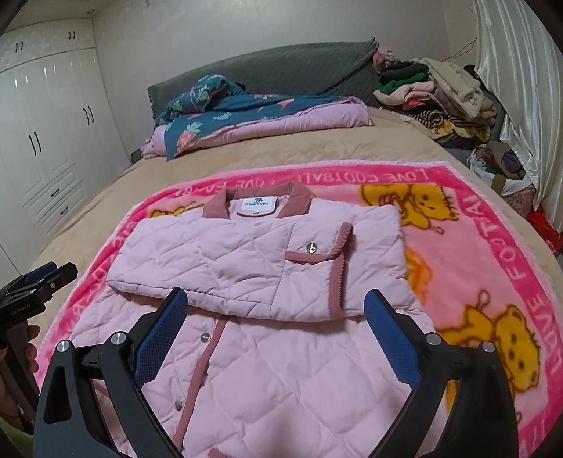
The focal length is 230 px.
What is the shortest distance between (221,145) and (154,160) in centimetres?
59.1

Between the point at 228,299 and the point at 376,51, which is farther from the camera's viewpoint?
the point at 376,51

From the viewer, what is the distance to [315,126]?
3.567ft

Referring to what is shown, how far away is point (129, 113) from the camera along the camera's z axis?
1985mm

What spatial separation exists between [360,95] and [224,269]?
1.910m

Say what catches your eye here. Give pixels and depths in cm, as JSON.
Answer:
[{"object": "quilted pink jacket", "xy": [263, 267], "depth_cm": 28.5}, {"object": "pink blanket", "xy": [461, 245], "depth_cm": 31.5}]

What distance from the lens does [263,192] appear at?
527mm

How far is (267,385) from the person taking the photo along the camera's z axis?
19.1cm

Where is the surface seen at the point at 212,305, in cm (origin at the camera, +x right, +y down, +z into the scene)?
(-8.7, 9.6, 26.4)

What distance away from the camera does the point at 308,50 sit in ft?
4.878

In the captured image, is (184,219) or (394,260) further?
(184,219)

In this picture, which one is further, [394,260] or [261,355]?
[394,260]

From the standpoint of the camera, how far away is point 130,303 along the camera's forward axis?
12.08 inches

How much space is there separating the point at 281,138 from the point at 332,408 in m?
1.117

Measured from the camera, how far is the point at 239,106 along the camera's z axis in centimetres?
124.6

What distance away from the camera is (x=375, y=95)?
152.9 centimetres

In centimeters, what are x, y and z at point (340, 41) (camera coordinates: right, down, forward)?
(55.5, -170.3, 147.2)

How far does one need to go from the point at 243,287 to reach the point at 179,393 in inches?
6.18
